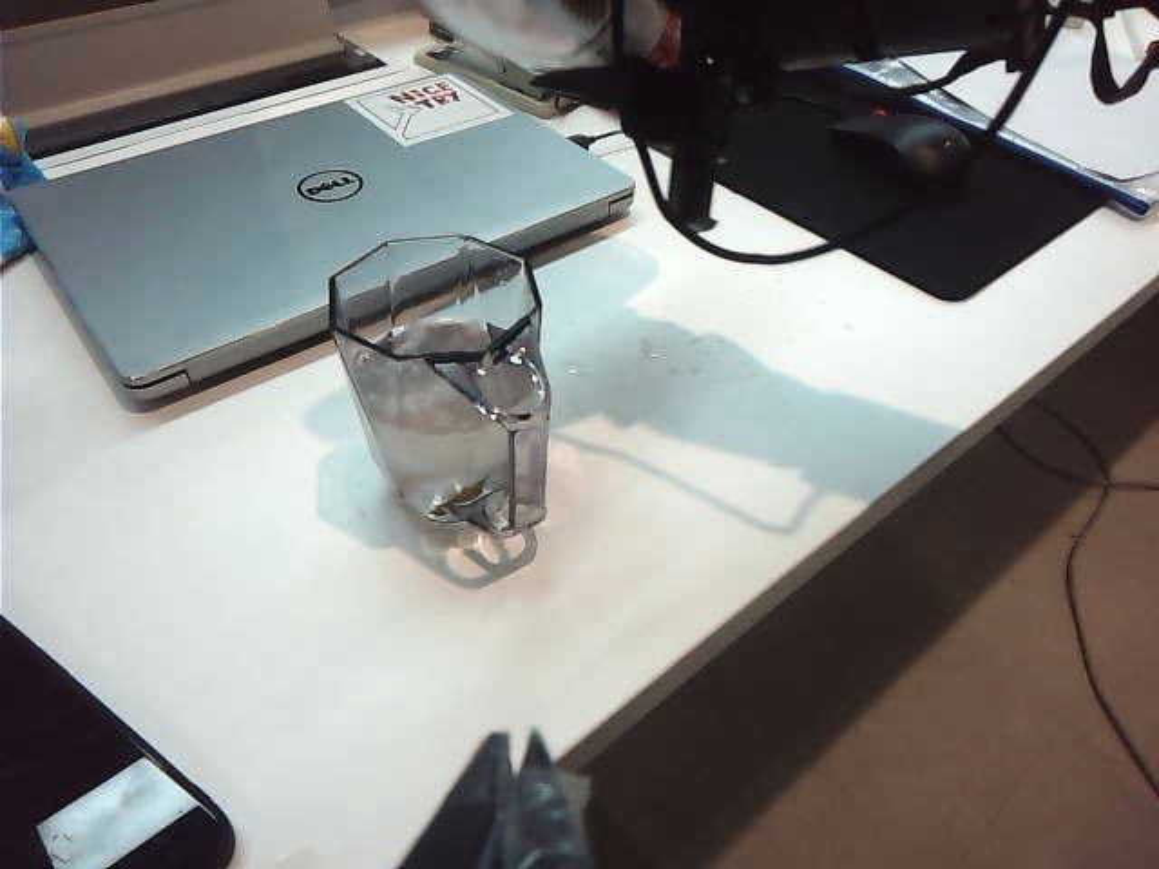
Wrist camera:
In image coordinates where x increases rightward, what sign, negative or positive, does the horizontal displacement from the dark mouse to the black phone have? -> negative
If the camera were focused on the black phone, would switching to the dark mouse mean focusing nearer? -> no
Of the dark mouse or the black phone, which would a right-moving sweep hit last? -> the dark mouse
A gripper starting at the camera moves straight at a fixed speed. Which of the silver laptop or the black phone takes more time to reach? -> the silver laptop
Scanning the photo from top to bottom, which of the black phone or the dark mouse would you reach last? -> the black phone
